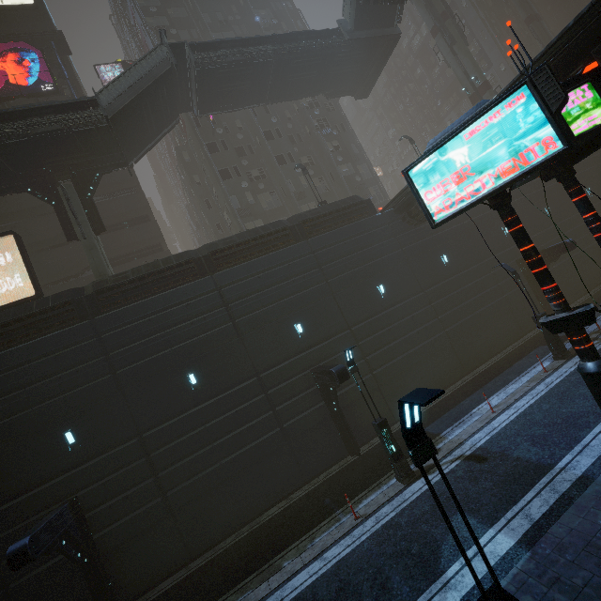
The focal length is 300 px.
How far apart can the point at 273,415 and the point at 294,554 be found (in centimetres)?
580

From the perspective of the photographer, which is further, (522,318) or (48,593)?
(522,318)

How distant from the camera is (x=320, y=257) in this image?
18.2 m

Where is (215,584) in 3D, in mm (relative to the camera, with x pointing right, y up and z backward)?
(-3157, -10554, -11164)

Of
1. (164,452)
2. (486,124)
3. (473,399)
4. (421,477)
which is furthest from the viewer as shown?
(473,399)

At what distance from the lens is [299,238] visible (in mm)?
18641

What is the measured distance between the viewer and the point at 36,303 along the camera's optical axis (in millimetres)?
14617

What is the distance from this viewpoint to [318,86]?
27109 millimetres

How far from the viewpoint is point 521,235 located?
6.23 m

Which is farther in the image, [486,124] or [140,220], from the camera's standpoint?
[140,220]

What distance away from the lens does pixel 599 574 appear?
6.10m

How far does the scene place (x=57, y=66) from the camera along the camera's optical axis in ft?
86.2

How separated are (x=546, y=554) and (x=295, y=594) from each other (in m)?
6.89

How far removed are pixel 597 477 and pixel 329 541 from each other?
8.30 meters

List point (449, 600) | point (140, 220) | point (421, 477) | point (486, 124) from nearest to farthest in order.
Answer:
point (486, 124)
point (449, 600)
point (421, 477)
point (140, 220)

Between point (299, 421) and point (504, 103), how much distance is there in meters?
14.8

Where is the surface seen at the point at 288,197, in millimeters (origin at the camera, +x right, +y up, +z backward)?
(-1176, 10303, -30109)

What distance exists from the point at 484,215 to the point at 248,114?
2450cm

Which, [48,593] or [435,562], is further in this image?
[48,593]

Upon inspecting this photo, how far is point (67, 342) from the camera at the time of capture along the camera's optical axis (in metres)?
13.9

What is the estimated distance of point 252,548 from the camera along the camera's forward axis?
12.2 metres

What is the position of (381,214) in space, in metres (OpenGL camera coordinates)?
(5.45, 5.77, -20.17)

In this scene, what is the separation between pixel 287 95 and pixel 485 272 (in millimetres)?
22024
